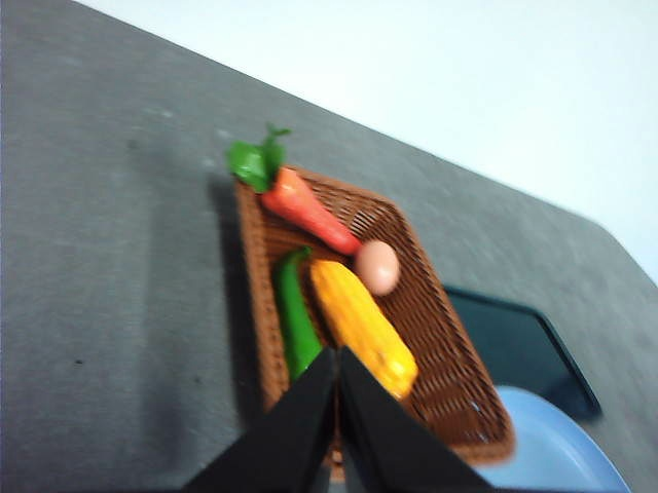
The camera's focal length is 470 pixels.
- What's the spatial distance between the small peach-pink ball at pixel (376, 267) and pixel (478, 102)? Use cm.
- About 53.3 cm apart.
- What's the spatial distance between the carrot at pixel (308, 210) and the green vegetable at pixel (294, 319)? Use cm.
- About 12.3 cm apart.
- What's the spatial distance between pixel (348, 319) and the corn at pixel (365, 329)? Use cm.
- About 1.7 cm apart.
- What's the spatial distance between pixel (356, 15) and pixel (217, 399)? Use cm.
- About 60.0 cm apart.
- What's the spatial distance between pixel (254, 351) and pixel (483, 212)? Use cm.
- About 57.6 cm apart.
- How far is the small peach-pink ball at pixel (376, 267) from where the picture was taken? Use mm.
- Somewhere near 443 mm.
